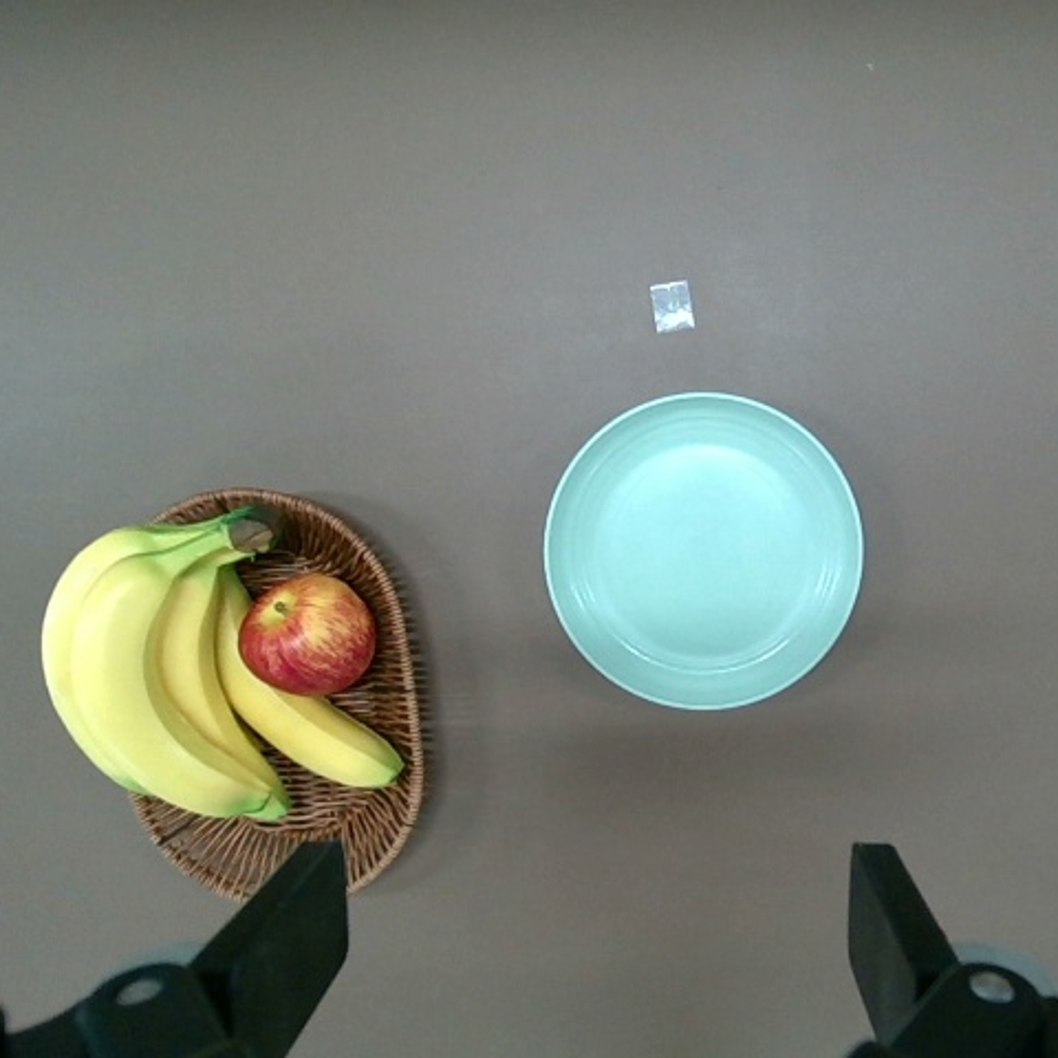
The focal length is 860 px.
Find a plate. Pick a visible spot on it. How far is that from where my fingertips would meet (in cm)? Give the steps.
Where the fingertips would meet: at (601, 861), depth: about 16.4 cm
Plate: at (704, 534), depth: about 54.7 cm
Ahead = object depth - fingertip depth = 54.7 - 16.4 = 38.3 cm
Right of the fingertips: about 4.2 cm
Down from the fingertips: about -6.5 cm
Straight-line distance = sqrt(ahead^2 + right^2 + down^2) = sqrt(38.3^2 + 4.2^2 + (-6.5)^2) = 39.1 cm
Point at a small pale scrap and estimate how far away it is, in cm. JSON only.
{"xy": [671, 296], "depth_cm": 53.7}
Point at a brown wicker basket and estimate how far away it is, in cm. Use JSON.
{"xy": [230, 854], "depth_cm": 57.8}
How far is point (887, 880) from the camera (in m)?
0.13
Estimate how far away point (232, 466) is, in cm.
56.8
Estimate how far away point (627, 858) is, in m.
0.58
